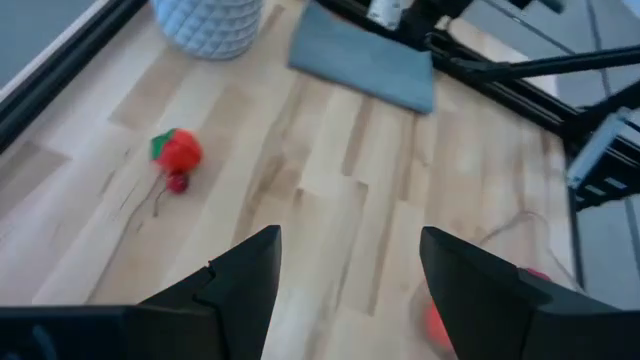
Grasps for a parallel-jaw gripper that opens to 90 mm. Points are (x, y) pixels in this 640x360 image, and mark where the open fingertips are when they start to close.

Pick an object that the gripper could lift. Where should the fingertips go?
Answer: [[143, 166], [213, 161]]

